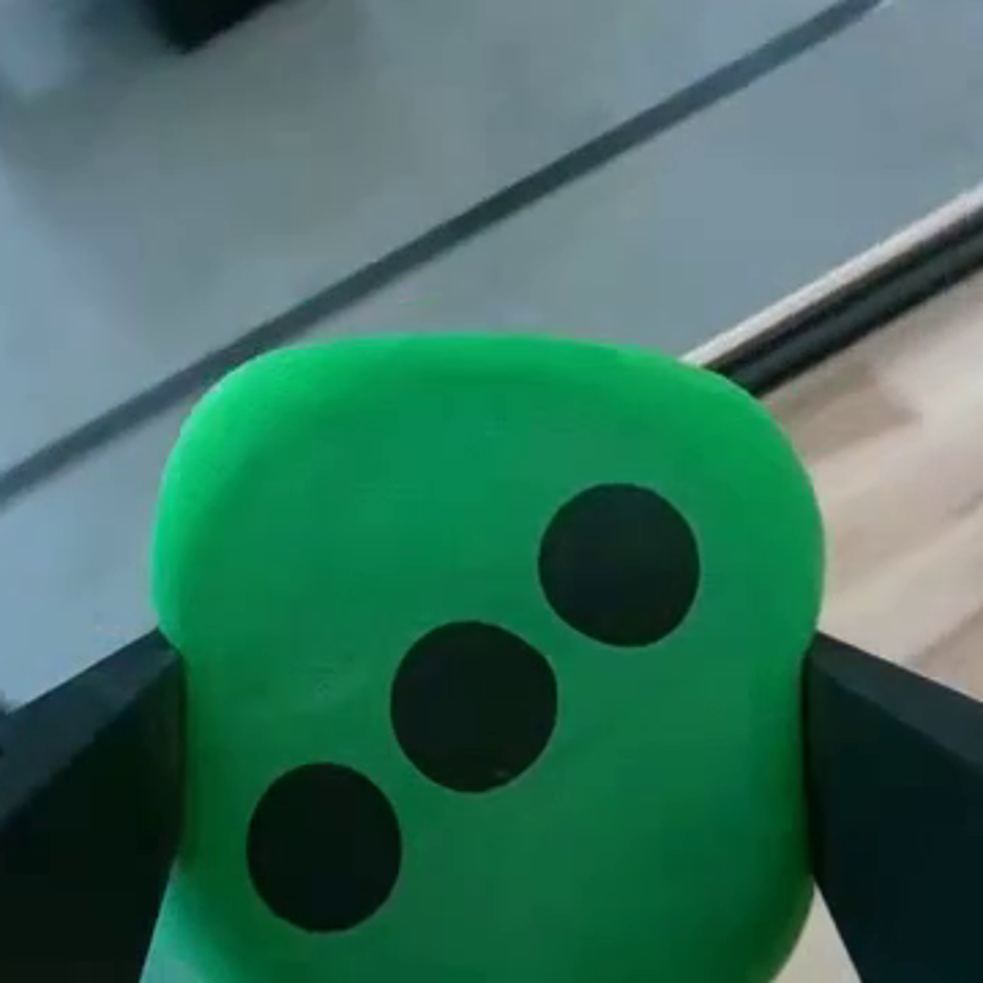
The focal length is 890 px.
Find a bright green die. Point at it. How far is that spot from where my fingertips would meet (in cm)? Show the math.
Where the fingertips would meet: pixel (488, 653), depth ≈ 11.0 cm
Bright green die: pixel (492, 542), depth ≈ 9.2 cm
Forward = object depth − fingertip depth = 9.2 − 11.0 = -1.8 cm
Right of the fingertips ≈ -0.1 cm
Down from the fingertips ≈ -1.5 cm
Distance = √(forward² + right² + down²) = √((-1.8)² + (-0.1)² + (-1.5)²) = 2.3 cm
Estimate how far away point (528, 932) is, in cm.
8.8
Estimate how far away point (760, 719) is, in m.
0.091
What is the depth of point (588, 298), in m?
1.588
